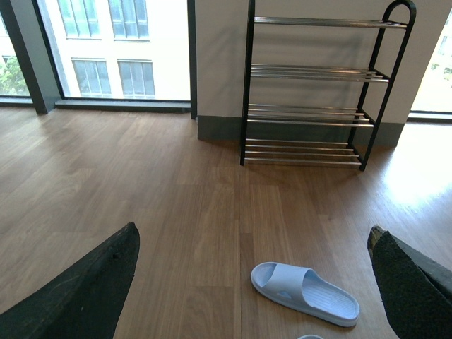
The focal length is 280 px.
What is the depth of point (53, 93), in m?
1.595
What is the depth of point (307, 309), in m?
0.589
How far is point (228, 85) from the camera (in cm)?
114.7
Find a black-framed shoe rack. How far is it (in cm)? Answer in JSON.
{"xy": [264, 150], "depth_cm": 121.3}
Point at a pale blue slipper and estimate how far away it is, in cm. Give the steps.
Location: (295, 287)
Endpoints: (252, 270), (359, 309)
Size in the image = sqrt((359 - 252)^2 + (309 - 270)^2) = 114 px
Physical size ≈ 23.7 cm
Distance from the camera = focal length * physical size / size in the image = 280 * 23.7 / 114 = 58.2 cm
